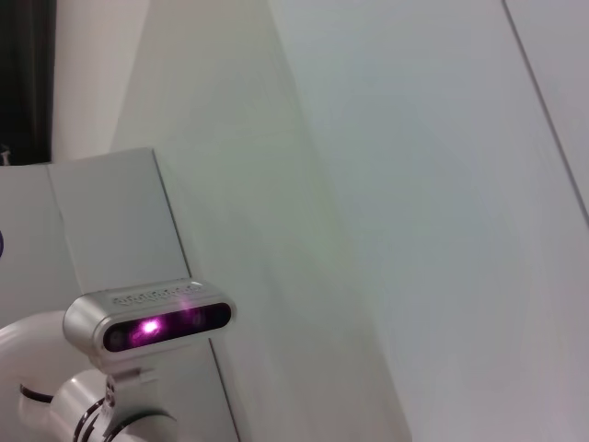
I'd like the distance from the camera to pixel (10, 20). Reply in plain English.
Pixel (10, 20) has a depth from the camera of 8.4 ft.

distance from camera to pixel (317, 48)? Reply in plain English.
The camera is separated from pixel (317, 48) by 2.7 ft.

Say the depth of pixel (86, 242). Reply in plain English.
The distance from the camera to pixel (86, 242) is 5.7 ft.

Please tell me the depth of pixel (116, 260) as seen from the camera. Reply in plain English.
Along the camera's viewing axis, pixel (116, 260) is 5.7 ft out.

